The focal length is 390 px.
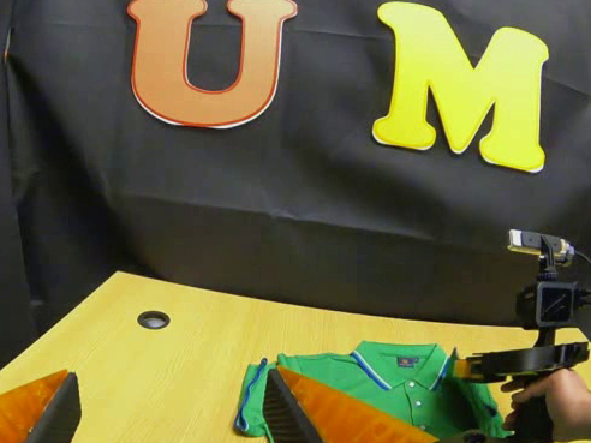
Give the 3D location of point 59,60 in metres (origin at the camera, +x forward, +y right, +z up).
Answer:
(0.546, -0.407, 0.346)

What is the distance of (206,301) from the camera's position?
651 mm

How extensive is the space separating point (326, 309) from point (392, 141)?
1.191 ft

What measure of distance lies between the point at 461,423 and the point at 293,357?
0.277 metres

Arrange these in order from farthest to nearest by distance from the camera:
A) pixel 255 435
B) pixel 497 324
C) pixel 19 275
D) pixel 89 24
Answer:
1. pixel 497 324
2. pixel 19 275
3. pixel 89 24
4. pixel 255 435

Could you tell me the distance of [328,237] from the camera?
0.673 meters

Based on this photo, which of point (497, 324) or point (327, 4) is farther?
point (497, 324)

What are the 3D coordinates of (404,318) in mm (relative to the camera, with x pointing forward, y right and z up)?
(714, 223, -209)

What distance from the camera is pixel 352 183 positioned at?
2.139 feet

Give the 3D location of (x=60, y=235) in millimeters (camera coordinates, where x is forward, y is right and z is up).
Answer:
(668, -469, -34)

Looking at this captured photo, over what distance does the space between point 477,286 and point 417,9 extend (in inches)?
22.79

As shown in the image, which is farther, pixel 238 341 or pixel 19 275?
pixel 19 275

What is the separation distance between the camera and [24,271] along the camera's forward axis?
0.649 m

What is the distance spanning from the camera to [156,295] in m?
0.637

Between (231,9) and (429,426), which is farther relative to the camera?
(231,9)

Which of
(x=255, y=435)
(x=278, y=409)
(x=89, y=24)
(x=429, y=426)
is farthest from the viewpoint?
(x=89, y=24)

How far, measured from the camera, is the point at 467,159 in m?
0.633

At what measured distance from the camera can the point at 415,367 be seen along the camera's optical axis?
0.547m

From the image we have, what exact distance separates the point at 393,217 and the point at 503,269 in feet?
0.890

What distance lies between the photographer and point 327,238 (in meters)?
0.674

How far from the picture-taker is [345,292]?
0.704 meters

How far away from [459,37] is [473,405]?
65.0cm

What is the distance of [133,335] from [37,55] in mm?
599
